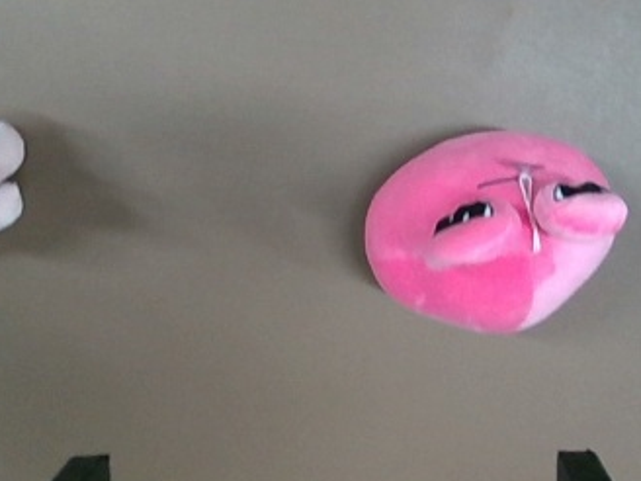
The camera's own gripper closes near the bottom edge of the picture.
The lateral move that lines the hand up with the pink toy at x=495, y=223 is 8 centimetres right.
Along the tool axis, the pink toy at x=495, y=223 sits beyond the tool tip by 30 centimetres.
